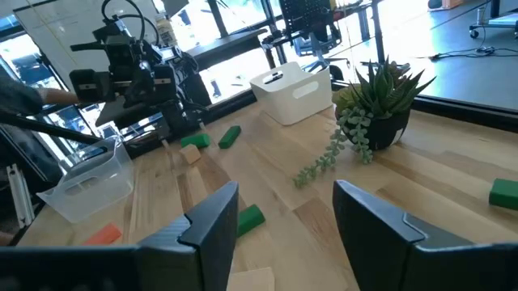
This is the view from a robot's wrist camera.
How far must you still advance to be level with the white bin at (294, 96)?
[1] 43.1 cm [2] 70.0 cm
1

Are you pointing at the white bin at (294, 96) closely enough that the miss is under 3 cm?
[1] Yes [2] No
2

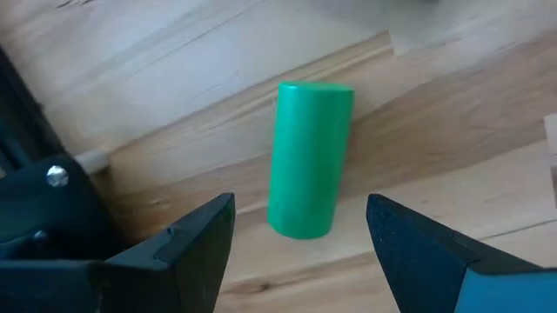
How far must you still advance to be level with the green bar at (314, 103)?
0.7 cm

Are you pointing at the green bar at (314, 103) closely enough that the miss is under 2 cm?
[1] Yes [2] No
2

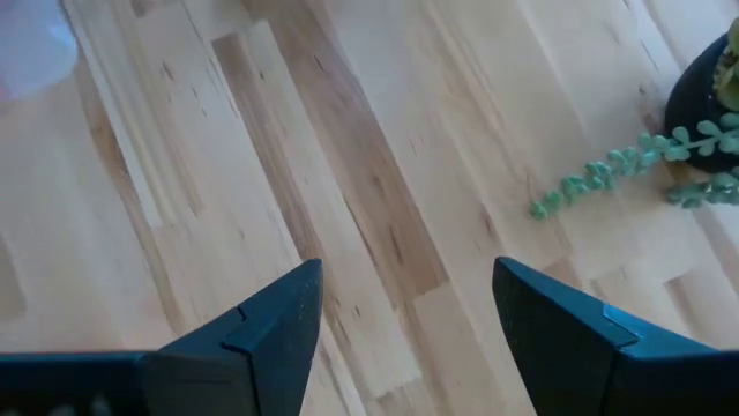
How far must you still advance to be level with the potted plant at (699, 140)?
[1] 13.6 cm [2] 2.8 cm [3] 8.1 cm [4] 4.8 cm
1

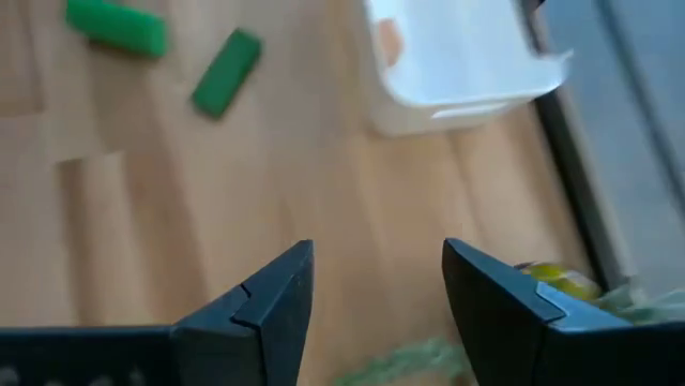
How far must you still advance to be level with the white plastic bin at (469, 70)?
[1] 25.8 cm [2] 201.6 cm [3] 101.6 cm [4] 51.2 cm
1

